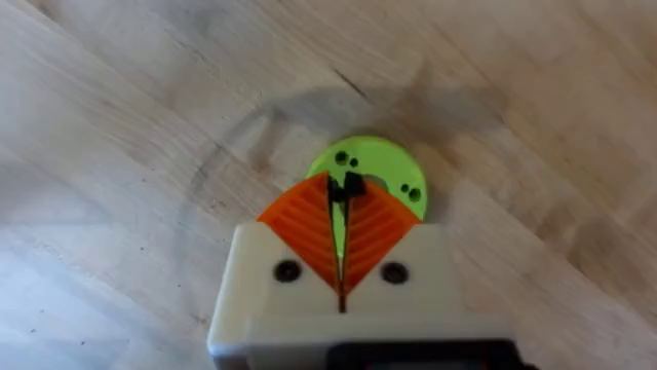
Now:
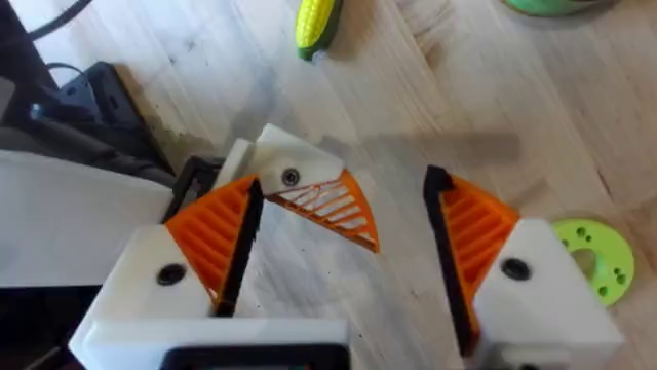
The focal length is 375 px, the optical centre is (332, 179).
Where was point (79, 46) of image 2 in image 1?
out of view
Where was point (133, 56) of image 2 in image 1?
out of view
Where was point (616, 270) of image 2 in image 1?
[404, 187]
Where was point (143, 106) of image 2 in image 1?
out of view
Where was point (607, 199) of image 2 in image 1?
[363, 102]
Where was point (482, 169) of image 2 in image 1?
[196, 128]
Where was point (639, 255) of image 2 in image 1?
[428, 153]
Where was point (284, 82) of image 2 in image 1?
out of view
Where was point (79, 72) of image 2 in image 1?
out of view
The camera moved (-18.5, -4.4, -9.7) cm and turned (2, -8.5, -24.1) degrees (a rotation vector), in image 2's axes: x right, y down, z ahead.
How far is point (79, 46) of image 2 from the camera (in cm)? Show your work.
Same point in image 1: out of view, so can't triangulate
Estimated depth ≈ 42.2 cm
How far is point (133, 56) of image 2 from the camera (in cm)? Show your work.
Same point in image 1: out of view, so can't triangulate
Estimated depth ≈ 41.4 cm
